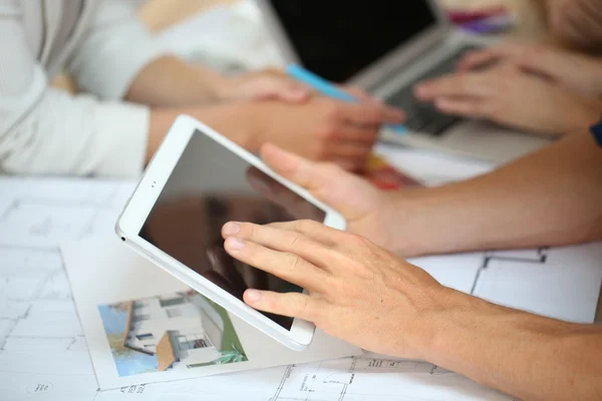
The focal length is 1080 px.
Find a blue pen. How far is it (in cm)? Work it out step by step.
Location: (329, 89)
Endpoints: (287, 67), (404, 131)
Size in the image = √((404 - 287)² + (131 - 67)²) = 133 px
Real size ≈ 14.2 cm
Depth = focal length · real size / size in the image = 1080 · 14.2 / 133 = 115.3 cm
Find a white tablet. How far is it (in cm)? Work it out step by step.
Location: (201, 213)
Endpoints: (161, 146), (309, 343)
Size in the image = √((309 - 161)² + (343 - 146)²) = 246 px
Real size ≈ 18.9 cm
Depth = focal length · real size / size in the image = 1080 · 18.9 / 246 = 83.0 cm
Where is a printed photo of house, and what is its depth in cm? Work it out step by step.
Location: (170, 334)
Endpoints: (105, 331), (237, 336)
Size in the image = √((237 - 105)² + (336 - 331)²) = 132 px
Real size ≈ 10.1 cm
Depth = focal length · real size / size in the image = 1080 · 10.1 / 132 = 82.6 cm
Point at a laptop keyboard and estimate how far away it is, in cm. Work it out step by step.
Location: (427, 110)
Endpoints: (412, 130), (462, 47)
Size in the image = √((462 - 412)² + (130 - 47)²) = 97 px
Real size ≈ 10.6 cm
Depth = focal length · real size / size in the image = 1080 · 10.6 / 97 = 118.0 cm
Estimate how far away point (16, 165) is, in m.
1.00
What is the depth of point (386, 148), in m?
1.13
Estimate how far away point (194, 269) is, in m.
0.77
